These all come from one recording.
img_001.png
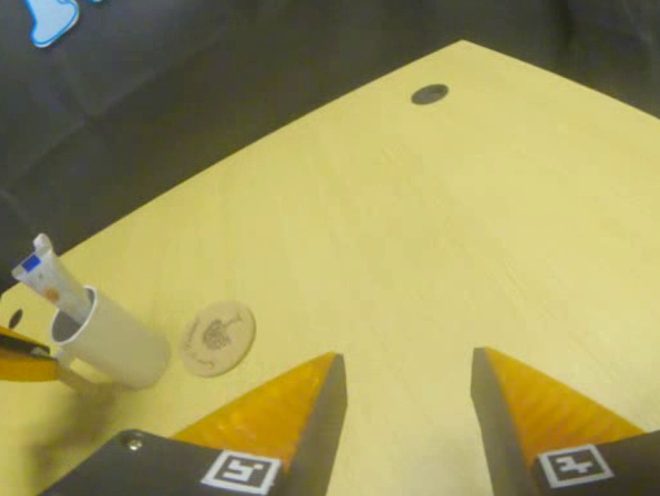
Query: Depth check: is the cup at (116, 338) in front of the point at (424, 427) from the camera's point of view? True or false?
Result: False
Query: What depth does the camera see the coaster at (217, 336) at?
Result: 39.2 cm
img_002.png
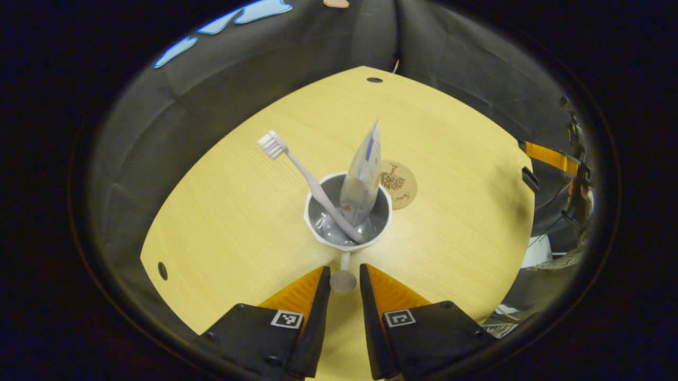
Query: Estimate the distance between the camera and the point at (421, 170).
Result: 29.0 cm
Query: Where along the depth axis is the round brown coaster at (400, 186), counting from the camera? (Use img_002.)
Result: 27.6 cm
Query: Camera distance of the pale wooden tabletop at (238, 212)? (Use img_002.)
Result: 28.6 cm
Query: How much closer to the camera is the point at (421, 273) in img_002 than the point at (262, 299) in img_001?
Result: 19.3 cm
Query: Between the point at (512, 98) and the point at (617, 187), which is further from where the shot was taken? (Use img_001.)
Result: The point at (512, 98)
